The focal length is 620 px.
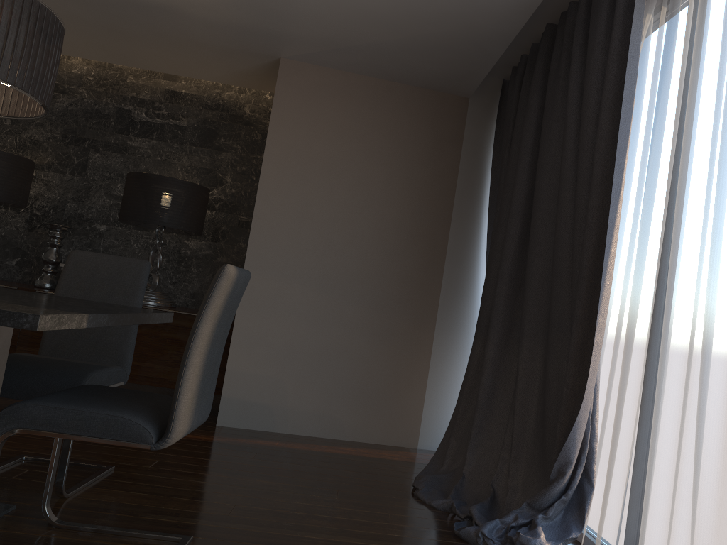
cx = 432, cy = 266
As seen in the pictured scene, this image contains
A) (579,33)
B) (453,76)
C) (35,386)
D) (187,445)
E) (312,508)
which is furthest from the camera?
(453,76)

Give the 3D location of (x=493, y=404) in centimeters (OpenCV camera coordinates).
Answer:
(33, 74, 334)

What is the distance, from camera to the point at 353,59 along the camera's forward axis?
162 inches

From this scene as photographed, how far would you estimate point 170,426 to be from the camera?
182 centimetres

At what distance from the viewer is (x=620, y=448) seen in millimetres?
2504

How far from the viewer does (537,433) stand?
301 centimetres

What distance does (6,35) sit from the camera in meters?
1.92

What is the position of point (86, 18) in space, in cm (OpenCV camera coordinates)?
(-227, -163, 411)

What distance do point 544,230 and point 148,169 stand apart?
11.3 feet

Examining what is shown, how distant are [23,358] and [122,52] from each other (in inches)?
116

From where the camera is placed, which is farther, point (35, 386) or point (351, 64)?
point (351, 64)

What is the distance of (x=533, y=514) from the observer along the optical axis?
2.63m

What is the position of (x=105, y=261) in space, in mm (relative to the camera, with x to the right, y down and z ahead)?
(-1523, -22, 2911)

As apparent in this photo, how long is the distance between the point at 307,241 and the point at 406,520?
2.09 m

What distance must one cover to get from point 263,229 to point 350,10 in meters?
1.54

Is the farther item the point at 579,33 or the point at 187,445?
the point at 187,445

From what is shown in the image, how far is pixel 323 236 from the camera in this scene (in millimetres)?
4251

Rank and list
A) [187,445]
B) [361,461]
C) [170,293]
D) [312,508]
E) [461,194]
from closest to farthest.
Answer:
[312,508] → [187,445] → [361,461] → [461,194] → [170,293]

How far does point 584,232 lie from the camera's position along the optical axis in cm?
269

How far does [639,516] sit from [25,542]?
2102mm

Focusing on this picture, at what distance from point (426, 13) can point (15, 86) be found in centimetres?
204

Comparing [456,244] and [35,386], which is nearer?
[35,386]

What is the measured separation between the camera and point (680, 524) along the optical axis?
2.07m
